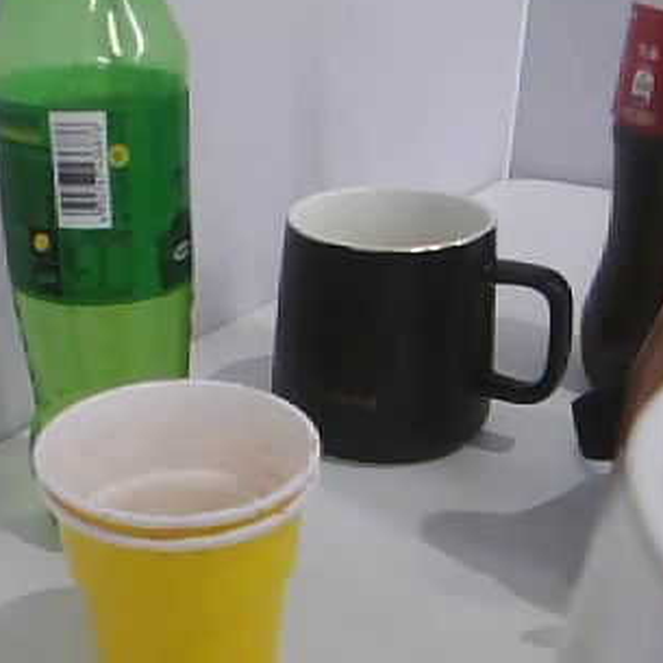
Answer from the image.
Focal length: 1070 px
Taking x as the pixel column, increasing rightward, which object would argmax over x return: the black mug or the cup?
The black mug.

After turning this image 90 degrees to the left, is the cup in the bottom or top half?
Bottom.

